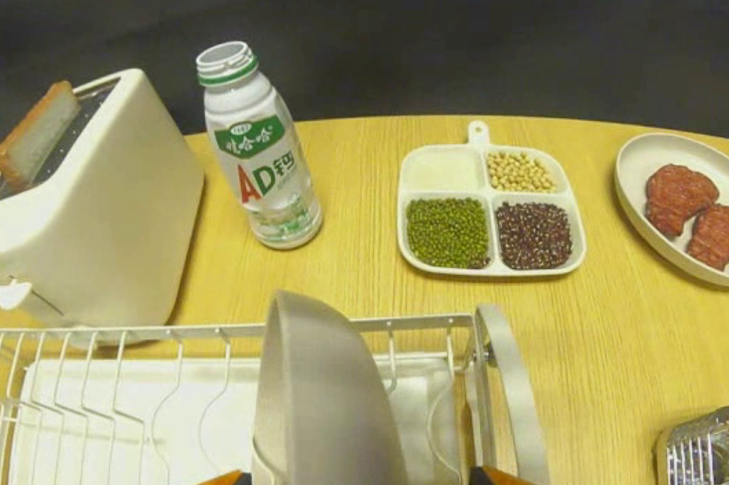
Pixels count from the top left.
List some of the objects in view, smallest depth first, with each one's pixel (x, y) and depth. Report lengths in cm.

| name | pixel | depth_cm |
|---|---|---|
| white plastic bottle | [251, 129] | 25.8 |
| brown meat patty | [676, 194] | 35.7 |
| white divided plate | [440, 171] | 39.9 |

